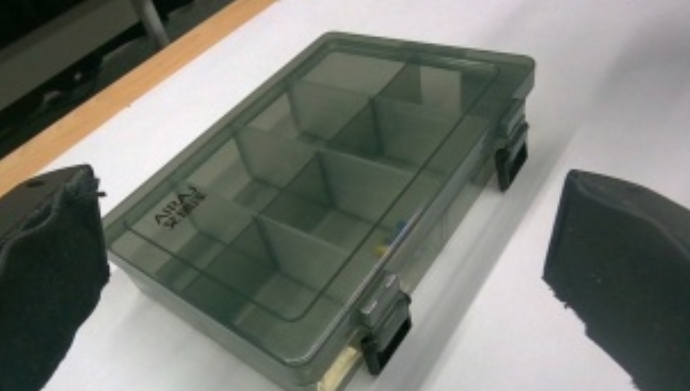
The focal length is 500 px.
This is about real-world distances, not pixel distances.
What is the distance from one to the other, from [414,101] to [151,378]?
195 mm

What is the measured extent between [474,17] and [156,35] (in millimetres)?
1613

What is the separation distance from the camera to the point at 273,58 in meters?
0.421

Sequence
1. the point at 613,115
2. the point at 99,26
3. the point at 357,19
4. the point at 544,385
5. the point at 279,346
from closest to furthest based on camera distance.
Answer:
the point at 279,346
the point at 544,385
the point at 613,115
the point at 357,19
the point at 99,26

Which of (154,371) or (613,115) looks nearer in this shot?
(154,371)

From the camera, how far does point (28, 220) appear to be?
6.9cm

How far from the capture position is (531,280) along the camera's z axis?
223 millimetres

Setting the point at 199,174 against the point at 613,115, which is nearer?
the point at 199,174

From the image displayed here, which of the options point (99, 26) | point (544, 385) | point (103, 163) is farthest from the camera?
point (99, 26)

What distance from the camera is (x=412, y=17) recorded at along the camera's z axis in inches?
16.99

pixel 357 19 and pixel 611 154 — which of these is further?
pixel 357 19

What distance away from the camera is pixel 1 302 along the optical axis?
6.2 centimetres

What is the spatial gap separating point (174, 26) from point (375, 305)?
2090 mm

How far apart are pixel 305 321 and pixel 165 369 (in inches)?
3.53

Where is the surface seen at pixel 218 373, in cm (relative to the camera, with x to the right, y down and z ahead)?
(-5.6, 7.8, 21.1)

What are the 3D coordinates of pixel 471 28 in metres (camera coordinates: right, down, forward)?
(0.096, -0.129, 0.399)

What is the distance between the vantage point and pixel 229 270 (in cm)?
21.2

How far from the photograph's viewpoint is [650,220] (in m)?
0.078

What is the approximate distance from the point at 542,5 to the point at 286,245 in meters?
0.309

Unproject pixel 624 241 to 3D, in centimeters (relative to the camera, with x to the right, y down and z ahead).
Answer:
(4.3, 0.7, 8.2)

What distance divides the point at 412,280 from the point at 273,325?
0.246 ft

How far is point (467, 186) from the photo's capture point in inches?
9.27

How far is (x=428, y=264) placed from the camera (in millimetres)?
231
